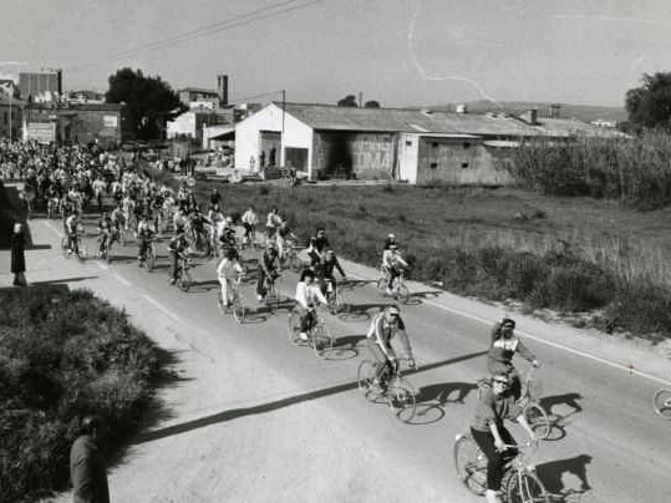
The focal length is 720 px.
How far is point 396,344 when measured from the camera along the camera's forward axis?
15495 mm

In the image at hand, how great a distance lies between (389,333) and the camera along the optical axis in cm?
1158

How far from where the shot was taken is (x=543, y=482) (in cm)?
922

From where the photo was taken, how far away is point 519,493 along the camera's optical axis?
8.29 meters

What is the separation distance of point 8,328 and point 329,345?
612 cm

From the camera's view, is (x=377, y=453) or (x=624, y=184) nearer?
(x=377, y=453)

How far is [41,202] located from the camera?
38.1 metres

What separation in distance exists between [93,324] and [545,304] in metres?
11.2

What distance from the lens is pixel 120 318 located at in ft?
50.5

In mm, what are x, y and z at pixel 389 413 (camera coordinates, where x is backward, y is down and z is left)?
(-11388, 2585, -853)

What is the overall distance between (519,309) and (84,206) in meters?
22.8

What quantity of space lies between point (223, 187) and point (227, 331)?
3512cm

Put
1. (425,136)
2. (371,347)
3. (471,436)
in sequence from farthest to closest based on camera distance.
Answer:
(425,136), (371,347), (471,436)

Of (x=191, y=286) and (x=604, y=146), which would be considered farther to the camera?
(x=604, y=146)

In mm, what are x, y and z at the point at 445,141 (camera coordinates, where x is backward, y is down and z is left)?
(-61531, -9491, -9441)

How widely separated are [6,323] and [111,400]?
4649 mm

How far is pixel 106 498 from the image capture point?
6.84 meters

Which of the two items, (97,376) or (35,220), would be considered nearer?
(97,376)

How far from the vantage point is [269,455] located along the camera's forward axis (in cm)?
995

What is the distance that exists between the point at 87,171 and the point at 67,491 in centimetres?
3580

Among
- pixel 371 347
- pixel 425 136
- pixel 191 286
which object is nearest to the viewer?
pixel 371 347

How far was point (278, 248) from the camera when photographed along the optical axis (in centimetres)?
2268

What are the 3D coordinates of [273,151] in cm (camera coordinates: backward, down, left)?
(-6369, -888, 551)
